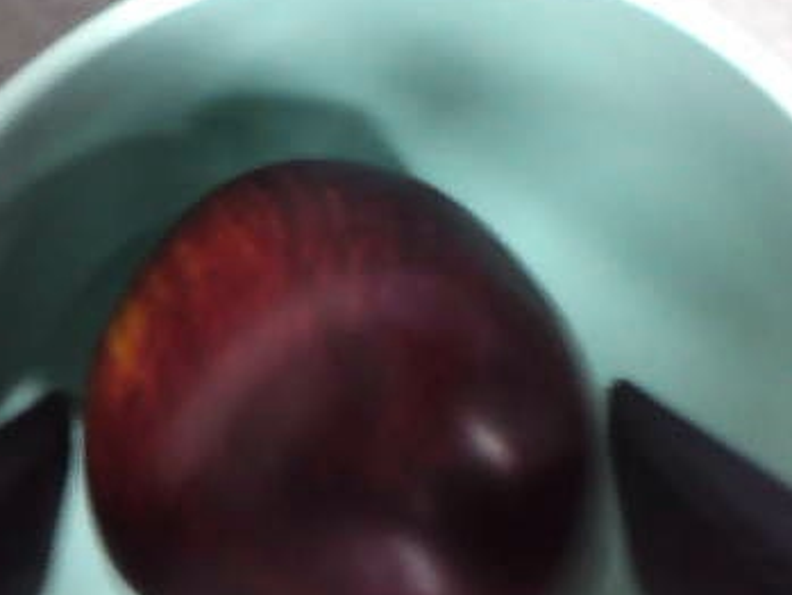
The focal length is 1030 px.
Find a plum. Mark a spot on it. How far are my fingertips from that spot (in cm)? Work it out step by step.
Where the fingertips would meet: at (351, 415), depth ≈ 12.3 cm
Plum: at (339, 416), depth ≈ 9.7 cm
Forward = object depth - fingertip depth = 9.7 - 12.3 = -2.6 cm
Right of the fingertips ≈ -0.1 cm
Down from the fingertips ≈ -0.6 cm
Distance = √(forward² + right² + down²) = √((-2.6)² + (-0.1)² + (-0.6)²) = 2.7 cm
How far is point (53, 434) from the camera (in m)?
0.113
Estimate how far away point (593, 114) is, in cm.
13.3
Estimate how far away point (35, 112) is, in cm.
10.5
